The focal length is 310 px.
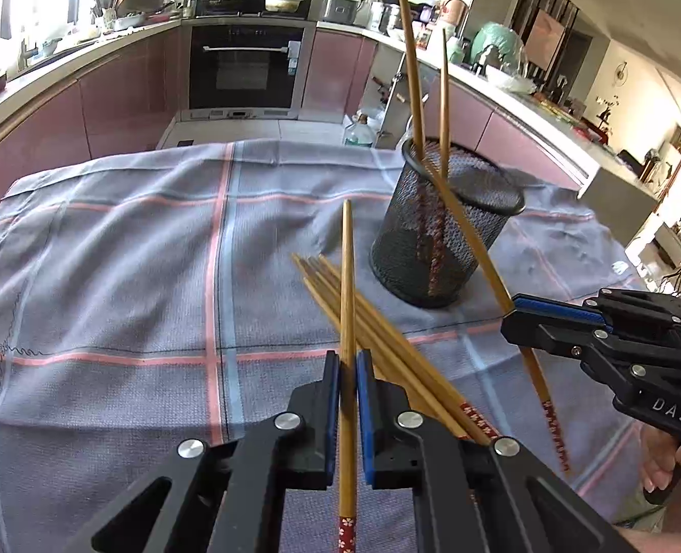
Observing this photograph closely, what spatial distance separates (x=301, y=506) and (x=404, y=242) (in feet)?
0.560

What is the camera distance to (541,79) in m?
2.542

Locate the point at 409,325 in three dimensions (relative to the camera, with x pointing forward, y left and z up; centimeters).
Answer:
(21.4, -4.8, -3.4)

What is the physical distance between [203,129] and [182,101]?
29.9 cm

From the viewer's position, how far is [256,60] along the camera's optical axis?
1.691 m

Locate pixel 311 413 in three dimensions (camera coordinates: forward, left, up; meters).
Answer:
(0.085, 0.009, -0.040)

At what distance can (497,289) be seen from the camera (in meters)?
0.138

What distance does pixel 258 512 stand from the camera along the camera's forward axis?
0.157ft

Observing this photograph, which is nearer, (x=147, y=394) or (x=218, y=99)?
(x=147, y=394)

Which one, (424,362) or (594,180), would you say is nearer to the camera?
(424,362)

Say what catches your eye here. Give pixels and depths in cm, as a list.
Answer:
- cloth (113, 266): 18.5 cm

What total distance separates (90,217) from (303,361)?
0.222 m

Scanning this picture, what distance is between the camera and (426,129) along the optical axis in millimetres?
1223

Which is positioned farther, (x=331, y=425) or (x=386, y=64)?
(x=386, y=64)

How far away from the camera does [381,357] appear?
0.189 m

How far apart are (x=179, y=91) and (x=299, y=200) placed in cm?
211.9

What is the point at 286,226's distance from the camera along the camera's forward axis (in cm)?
25.0

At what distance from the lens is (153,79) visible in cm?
117.2
